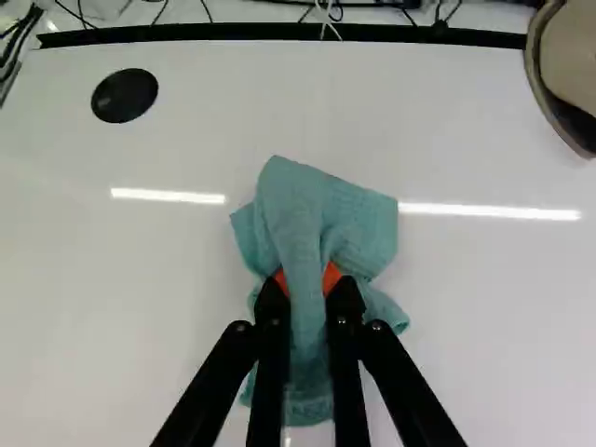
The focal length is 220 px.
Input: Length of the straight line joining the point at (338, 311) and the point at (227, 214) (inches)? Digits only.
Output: 6.9
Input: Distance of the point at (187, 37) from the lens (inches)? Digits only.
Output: 12.3
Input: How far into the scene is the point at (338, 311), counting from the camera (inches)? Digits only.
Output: 4.8
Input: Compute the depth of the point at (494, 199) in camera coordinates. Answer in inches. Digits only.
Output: 9.9
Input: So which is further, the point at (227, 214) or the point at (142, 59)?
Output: point at (142, 59)
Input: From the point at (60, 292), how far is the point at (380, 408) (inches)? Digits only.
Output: 13.3
